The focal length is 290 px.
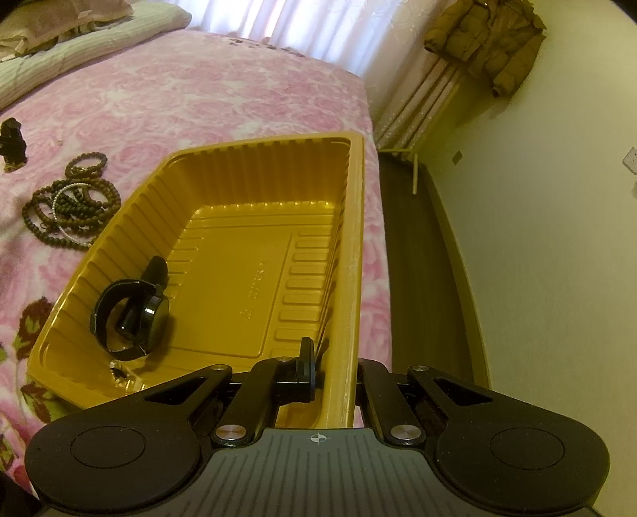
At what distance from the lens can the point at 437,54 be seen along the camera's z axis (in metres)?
1.268

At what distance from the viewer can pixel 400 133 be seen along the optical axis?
1.780 meters

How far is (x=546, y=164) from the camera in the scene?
0.958m

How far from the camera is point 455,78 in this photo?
1.388 meters

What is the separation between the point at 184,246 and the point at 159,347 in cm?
11.0

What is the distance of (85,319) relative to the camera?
168mm

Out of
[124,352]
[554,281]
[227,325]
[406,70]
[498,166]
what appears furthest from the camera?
[406,70]

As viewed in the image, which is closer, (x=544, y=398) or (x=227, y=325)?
(x=227, y=325)

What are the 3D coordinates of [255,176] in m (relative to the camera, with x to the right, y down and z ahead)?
(-0.063, -0.100, 0.287)

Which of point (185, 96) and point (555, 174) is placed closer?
point (185, 96)

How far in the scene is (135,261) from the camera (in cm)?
22.6

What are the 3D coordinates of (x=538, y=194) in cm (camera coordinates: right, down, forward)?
(95.0, -34.5, 99.2)

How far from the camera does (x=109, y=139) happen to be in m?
0.334

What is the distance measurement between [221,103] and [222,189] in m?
0.357

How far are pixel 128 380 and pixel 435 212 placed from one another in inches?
73.51

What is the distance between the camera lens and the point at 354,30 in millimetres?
1298

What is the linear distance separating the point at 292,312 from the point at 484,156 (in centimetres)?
168.8

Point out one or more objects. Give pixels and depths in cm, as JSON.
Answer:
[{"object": "yellow ribbed tray", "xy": [255, 191], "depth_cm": 29.7}, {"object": "pink rose-patterned blanket", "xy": [223, 92], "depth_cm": 56.4}, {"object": "black watch", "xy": [137, 314], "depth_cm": 18.9}]
